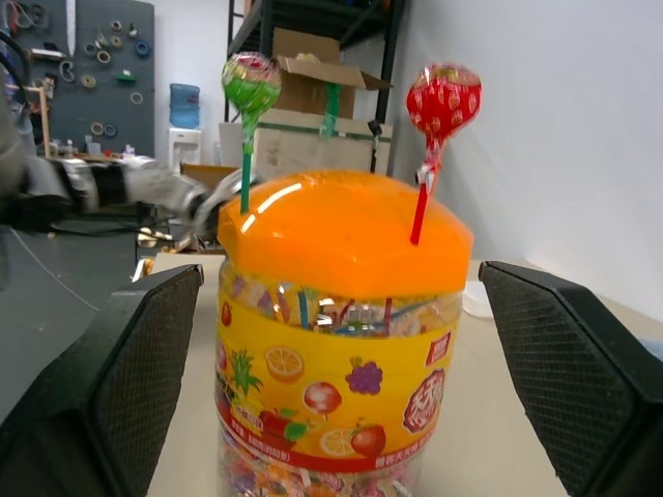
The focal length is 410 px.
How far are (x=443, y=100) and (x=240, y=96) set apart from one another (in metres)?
0.086

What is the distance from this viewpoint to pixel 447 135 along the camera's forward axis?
166 millimetres

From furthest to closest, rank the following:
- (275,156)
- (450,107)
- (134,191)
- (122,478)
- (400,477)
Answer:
(275,156) → (134,191) → (400,477) → (450,107) → (122,478)

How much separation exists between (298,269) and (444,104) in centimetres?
9.0

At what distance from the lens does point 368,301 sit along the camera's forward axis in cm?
18.2

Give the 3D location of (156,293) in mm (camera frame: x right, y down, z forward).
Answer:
(-33, 9, 79)

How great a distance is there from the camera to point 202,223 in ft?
1.668

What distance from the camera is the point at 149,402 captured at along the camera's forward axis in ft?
0.232

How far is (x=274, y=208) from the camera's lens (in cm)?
19.2

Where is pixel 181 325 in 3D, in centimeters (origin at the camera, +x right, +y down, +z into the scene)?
(-3.2, 1.8, 9.0)

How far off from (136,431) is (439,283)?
0.493 ft

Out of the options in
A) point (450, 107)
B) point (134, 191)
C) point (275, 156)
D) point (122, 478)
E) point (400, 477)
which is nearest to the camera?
point (122, 478)

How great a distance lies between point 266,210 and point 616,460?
0.518ft

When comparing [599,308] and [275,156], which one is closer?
[599,308]

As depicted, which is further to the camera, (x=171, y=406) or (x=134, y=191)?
(x=134, y=191)

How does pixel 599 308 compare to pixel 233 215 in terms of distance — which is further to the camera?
pixel 233 215

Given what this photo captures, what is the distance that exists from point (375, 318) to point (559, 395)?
114 mm

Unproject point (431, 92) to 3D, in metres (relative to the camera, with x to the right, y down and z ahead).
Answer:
(0.042, -0.061, 0.161)

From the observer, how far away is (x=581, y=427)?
65mm

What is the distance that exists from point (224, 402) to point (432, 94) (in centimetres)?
18.3

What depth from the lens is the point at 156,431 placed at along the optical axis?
0.241ft

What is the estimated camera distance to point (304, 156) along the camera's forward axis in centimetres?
119.3

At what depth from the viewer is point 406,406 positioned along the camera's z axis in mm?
200
